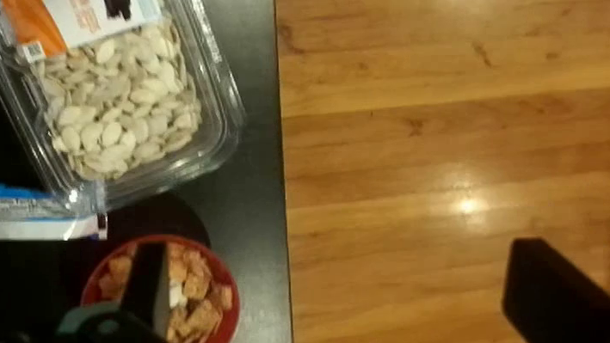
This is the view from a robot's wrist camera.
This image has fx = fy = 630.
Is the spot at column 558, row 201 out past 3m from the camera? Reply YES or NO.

NO.

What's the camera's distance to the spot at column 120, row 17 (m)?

0.41m.

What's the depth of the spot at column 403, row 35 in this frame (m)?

1.42m.

